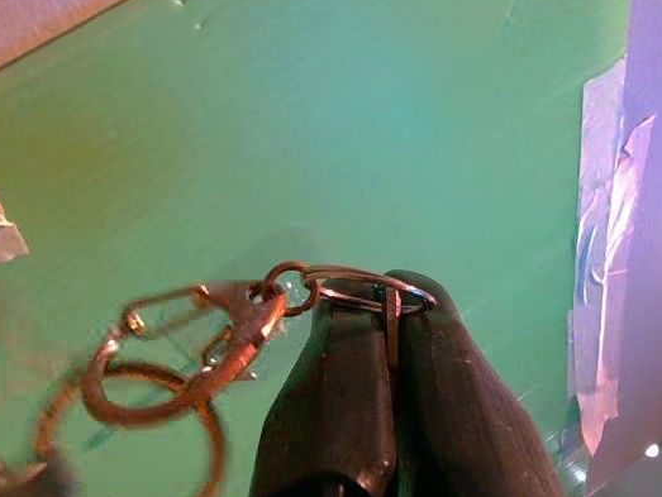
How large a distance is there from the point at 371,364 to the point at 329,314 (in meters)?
0.014

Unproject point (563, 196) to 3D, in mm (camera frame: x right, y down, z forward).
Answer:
(120, -27, 265)

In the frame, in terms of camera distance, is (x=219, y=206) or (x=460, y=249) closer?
(x=219, y=206)

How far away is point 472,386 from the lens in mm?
64

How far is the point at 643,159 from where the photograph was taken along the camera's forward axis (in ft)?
0.928

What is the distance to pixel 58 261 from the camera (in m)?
0.158

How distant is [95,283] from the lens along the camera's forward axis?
0.167 m

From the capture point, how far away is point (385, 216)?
214mm

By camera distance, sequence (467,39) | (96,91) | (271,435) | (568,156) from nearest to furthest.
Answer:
1. (271,435)
2. (96,91)
3. (467,39)
4. (568,156)

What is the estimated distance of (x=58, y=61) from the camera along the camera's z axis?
5.16 inches

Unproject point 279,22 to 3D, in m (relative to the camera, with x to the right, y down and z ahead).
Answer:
(-0.015, -0.066, 0.151)

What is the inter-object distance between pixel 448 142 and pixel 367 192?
3.9cm

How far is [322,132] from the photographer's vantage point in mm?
178

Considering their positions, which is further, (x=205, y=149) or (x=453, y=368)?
(x=205, y=149)

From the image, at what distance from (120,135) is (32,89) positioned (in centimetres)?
2.4

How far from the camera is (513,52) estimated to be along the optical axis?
19.5 cm

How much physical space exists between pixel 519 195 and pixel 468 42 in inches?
3.56

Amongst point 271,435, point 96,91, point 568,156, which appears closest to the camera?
point 271,435

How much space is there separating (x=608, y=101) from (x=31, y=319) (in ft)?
0.829

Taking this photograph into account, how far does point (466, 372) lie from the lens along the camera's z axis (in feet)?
0.218

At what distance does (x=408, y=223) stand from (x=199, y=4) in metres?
0.122

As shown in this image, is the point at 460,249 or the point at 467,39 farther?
the point at 460,249

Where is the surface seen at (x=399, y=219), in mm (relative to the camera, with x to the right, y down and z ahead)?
(29, -12, 219)
